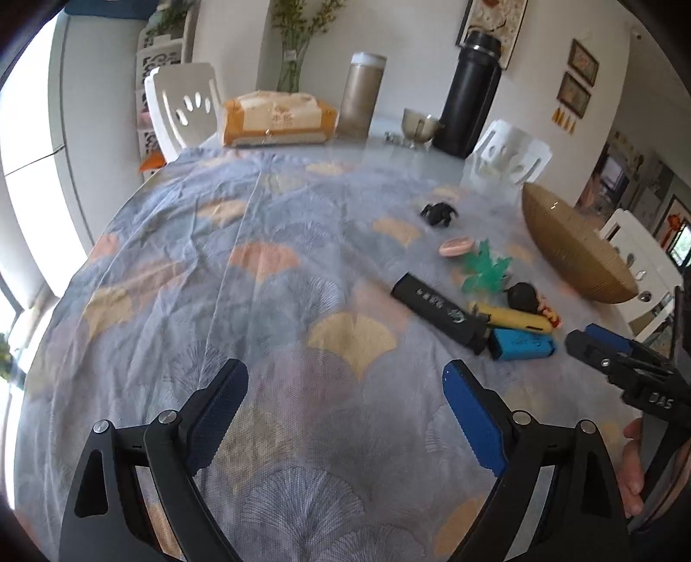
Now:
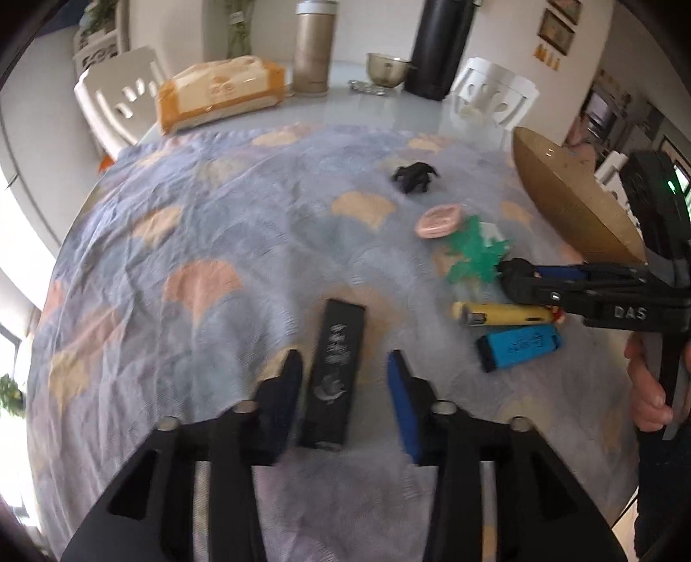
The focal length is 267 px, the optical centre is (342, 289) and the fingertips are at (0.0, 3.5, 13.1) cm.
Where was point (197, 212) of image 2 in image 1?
[262, 208]
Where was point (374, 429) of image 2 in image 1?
[402, 386]
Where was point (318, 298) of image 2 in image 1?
[362, 284]
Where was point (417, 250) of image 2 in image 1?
[438, 266]
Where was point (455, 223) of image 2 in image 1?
[470, 246]
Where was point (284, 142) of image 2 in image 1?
[332, 172]
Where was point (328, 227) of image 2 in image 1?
[369, 238]
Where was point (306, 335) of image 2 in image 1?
[352, 307]
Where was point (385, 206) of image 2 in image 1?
[414, 232]
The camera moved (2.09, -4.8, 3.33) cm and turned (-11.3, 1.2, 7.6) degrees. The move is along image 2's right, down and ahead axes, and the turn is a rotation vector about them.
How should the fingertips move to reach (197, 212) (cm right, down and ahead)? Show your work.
Same point in image 1: (262, 208)
Lens distortion: too large to triangulate
Depth by eye ≈ 18.0 cm
Right of the camera ≈ -11.3 cm
Down from the camera ≈ -6.0 cm
Offset = (right, down, depth) − fingertips = (-11.3, -6.0, 18.0) − (0.0, 3.5, 13.1) = (-11.3, -9.5, 4.9) cm
If I closed now, would that point be between the fingertips? no
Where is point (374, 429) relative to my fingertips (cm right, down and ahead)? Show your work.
Same point in image 1: (402, 386)
Lens distortion: too large to triangulate
Depth by eye ≈ 11.7 cm
Right of the camera ≈ 1.6 cm
Down from the camera ≈ 6.9 cm
Offset = (right, down, depth) − fingertips = (1.6, 6.9, 11.7) − (0.0, 3.5, 13.1) = (1.6, 3.4, -1.4) cm
If I closed now, would that point be between the fingertips? no
